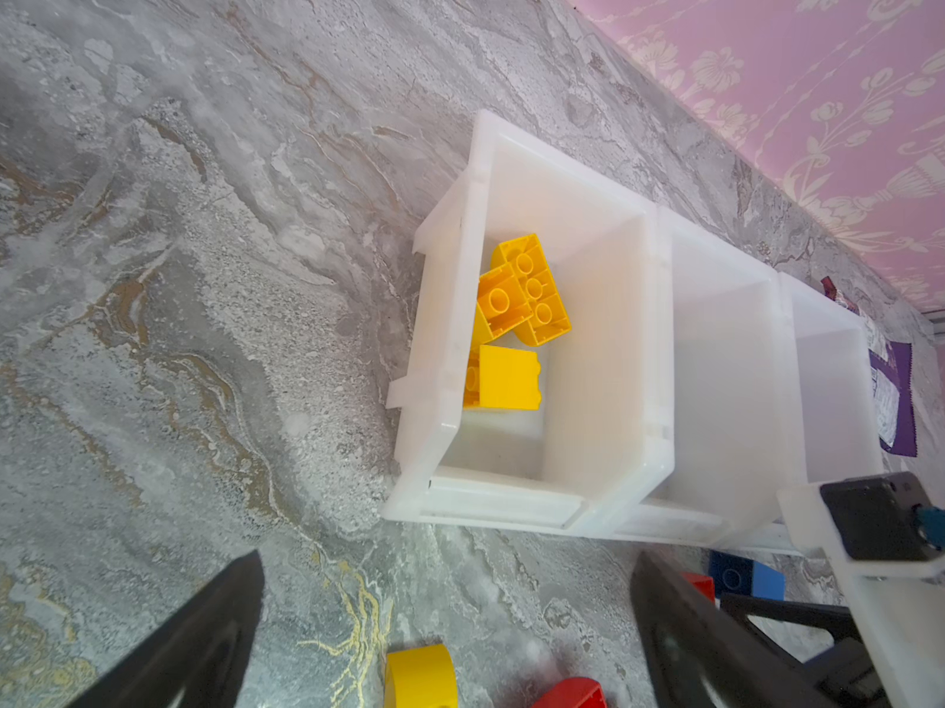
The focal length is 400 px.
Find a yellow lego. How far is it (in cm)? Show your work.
Pixel: (417, 672)
Edges: (385, 676), (454, 676)
Size in pixels = 454 − 385 = 69 px
True size ≈ 3.4 cm
Distance from the camera = focal length × true size / size in pixels = 400 × 3.4 / 69 = 19.7 cm
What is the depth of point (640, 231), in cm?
22.4
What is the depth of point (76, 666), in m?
0.154
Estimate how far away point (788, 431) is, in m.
0.248
